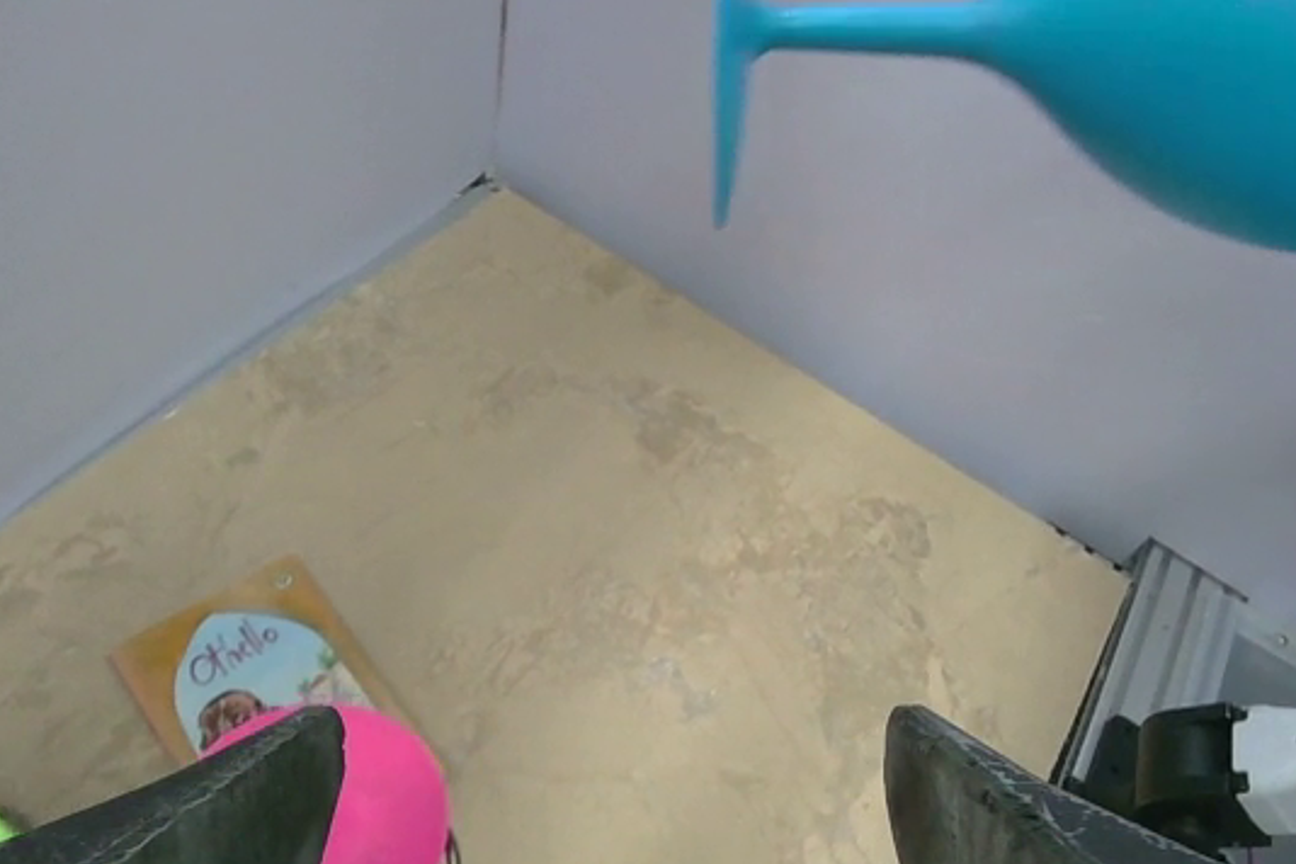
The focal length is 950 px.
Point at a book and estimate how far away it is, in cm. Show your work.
Position in the image: (268, 644)
Edge pixels: (163, 743), (350, 631)
Size in pixels = sqrt((350 - 163)^2 + (743 - 631)^2) = 218 px
True size: about 13.3 cm
Depth = focal length * true size / size in pixels = 950 * 13.3 / 218 = 58.0 cm
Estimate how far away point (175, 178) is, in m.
0.635
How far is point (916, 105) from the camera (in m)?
0.703
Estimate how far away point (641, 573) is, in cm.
72.8
